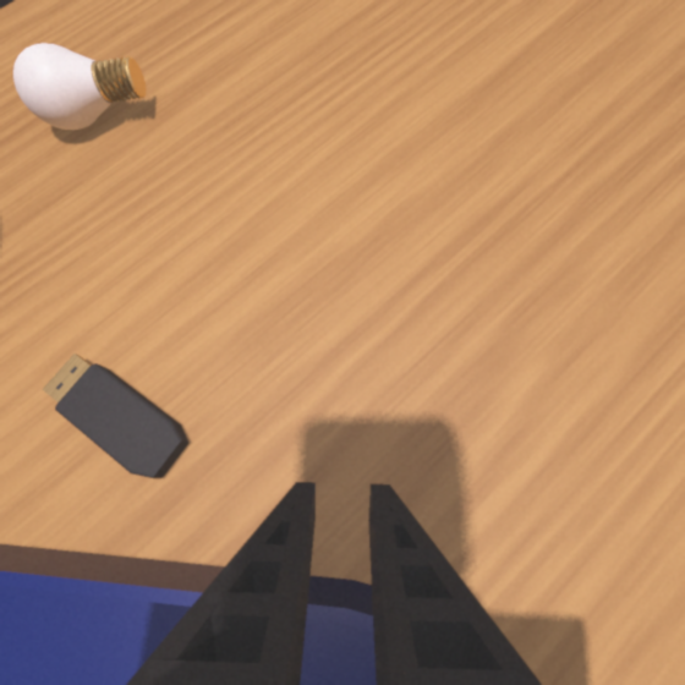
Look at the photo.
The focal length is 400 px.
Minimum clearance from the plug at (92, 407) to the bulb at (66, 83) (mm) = 95
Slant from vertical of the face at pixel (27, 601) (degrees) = 90
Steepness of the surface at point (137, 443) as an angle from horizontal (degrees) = 0
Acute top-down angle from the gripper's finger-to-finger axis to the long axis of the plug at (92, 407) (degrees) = 33
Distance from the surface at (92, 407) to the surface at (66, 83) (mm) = 120
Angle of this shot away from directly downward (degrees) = 20
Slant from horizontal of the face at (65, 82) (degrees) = 54
